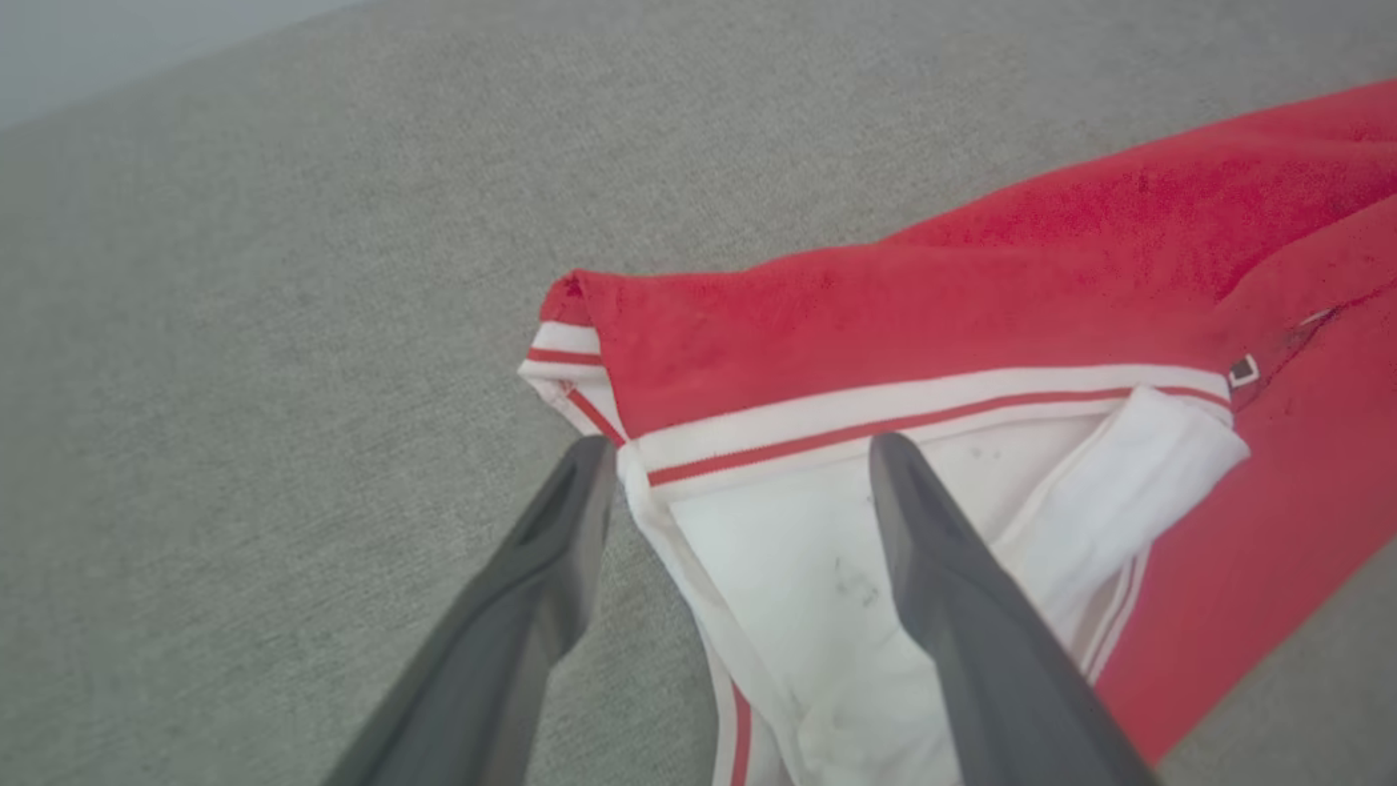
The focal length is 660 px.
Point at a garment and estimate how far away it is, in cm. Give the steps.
Location: (1051, 268)
Edges: (1057, 172), (1188, 730)
Size in pixels = √((1188 - 1057)² + (730 - 172)²) = 573 px
True size ≈ 18.3 cm
Distance from the camera = focal length × true size / size in pixels = 660 × 18.3 / 573 = 21.1 cm
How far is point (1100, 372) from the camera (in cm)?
19.3
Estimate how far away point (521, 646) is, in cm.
7.1
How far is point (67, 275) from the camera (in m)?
0.23
